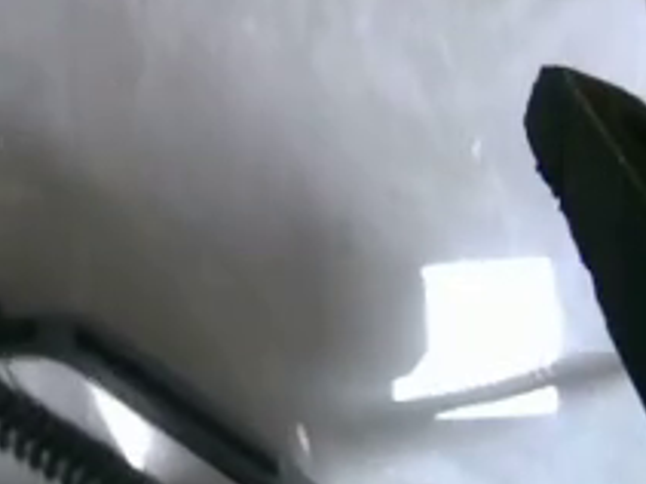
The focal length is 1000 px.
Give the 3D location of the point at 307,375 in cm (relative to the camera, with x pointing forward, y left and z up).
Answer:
(72.9, 1.5, -9.1)

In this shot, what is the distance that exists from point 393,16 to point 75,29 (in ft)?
0.696

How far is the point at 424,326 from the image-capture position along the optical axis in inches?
28.61

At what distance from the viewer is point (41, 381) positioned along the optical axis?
1.475 ft

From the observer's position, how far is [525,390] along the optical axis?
0.744 meters

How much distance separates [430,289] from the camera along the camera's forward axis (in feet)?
2.366

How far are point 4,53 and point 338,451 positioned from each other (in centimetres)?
36.3

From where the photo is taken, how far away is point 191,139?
0.678 m

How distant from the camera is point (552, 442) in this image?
2.470 ft

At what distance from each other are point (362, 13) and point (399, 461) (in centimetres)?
31.1

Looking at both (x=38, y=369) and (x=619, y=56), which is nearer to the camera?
(x=38, y=369)

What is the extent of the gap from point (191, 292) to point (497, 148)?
225 mm

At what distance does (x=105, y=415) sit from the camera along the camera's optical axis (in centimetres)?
45.7

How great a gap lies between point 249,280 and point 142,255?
7.5 cm

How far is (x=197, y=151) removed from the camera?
68.0 cm

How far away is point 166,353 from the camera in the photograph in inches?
28.02

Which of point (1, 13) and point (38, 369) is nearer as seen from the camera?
point (38, 369)

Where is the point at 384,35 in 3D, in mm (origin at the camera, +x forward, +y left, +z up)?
(679, -38, 137)

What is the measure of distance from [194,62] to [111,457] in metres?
0.303

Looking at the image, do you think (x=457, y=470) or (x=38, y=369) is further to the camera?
(x=457, y=470)

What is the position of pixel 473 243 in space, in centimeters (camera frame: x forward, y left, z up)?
(71.7, -9.5, 0.1)
